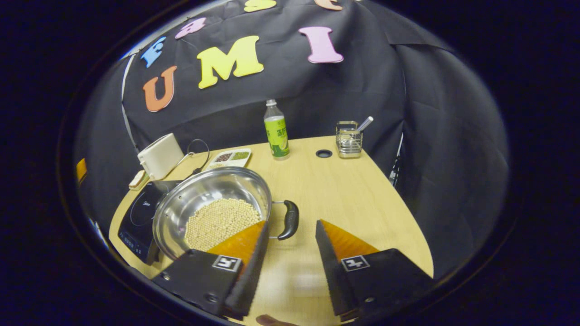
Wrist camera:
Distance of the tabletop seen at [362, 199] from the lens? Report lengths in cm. 28.7 cm
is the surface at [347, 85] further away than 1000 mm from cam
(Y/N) N
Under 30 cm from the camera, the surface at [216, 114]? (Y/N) N
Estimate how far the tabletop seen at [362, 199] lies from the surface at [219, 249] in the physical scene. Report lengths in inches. 11.5 in
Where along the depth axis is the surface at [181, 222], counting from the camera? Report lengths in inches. 10.0 in
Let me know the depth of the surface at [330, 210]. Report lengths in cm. 27.7 cm
